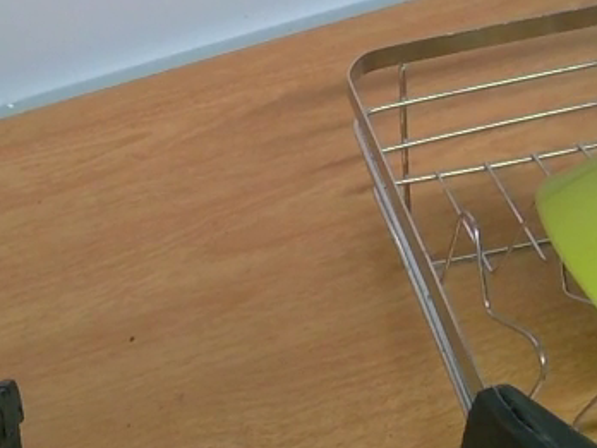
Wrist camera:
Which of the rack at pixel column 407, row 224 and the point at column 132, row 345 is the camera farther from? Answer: point at column 132, row 345
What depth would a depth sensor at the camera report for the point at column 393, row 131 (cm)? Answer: 47.2
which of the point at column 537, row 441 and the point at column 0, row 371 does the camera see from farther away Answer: point at column 0, row 371
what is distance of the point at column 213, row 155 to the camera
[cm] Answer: 46.7
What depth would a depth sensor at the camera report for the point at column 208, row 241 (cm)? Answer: 42.0
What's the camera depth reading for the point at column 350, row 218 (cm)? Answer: 42.5
